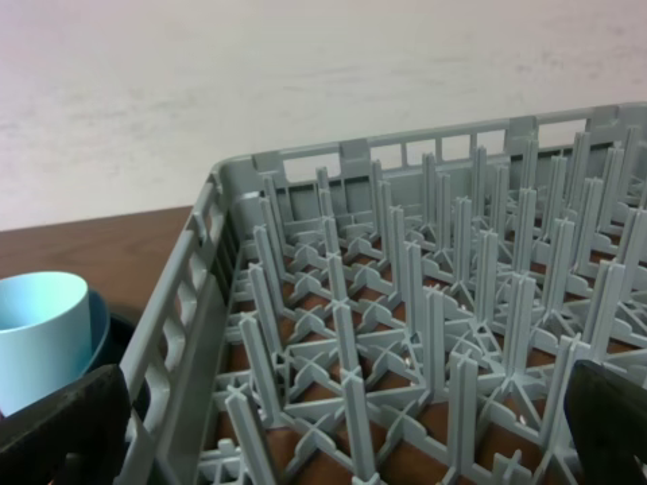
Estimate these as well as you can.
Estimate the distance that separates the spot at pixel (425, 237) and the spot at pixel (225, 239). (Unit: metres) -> Just about 0.205 m.
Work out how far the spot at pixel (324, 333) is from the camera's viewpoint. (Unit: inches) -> Maybe 13.5 in.
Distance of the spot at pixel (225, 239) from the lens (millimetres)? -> The camera is 418 mm from the spot at pixel (225, 239).
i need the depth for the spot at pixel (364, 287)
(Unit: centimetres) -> Somewhere near 40.4 cm.
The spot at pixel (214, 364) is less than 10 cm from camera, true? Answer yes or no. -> No.
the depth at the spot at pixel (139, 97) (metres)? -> The spot at pixel (139, 97) sits about 0.554 m away.
